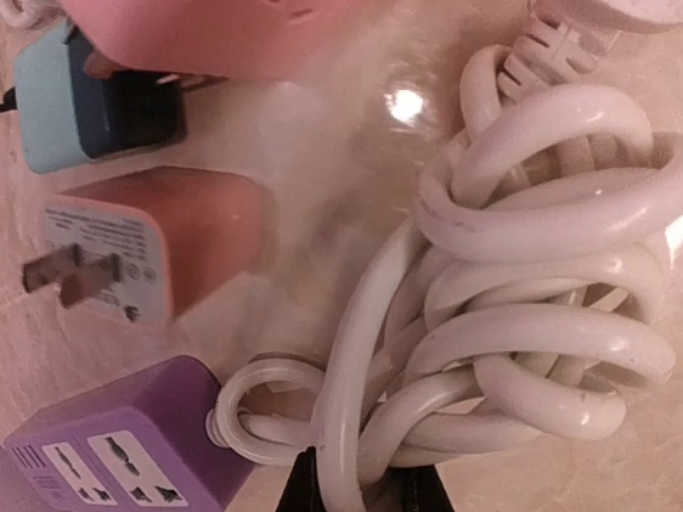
Input: How far in the gripper's pointing direction does the purple block travel adapter at [118, 450] lie beyond the fingertips?
Output: 1.6 centimetres
Input: How far in the gripper's pointing direction does the light blue adapter at [82, 103] lie beyond the fingertips?
Output: 3.1 centimetres
Input: lateral/vertical alignment correction for the pink socket cube at [197, 0]
Output: left by 2.2 centimetres, then up by 9.7 centimetres
Input: If I want the fingers aimed exactly at the purple block travel adapter at [118, 450], how do I shift them without going forward?
Output: left by 8.1 centimetres, then down by 2.4 centimetres
Input: In this picture, the light blue adapter at [82, 103] is left of the gripper or right?
Output: left
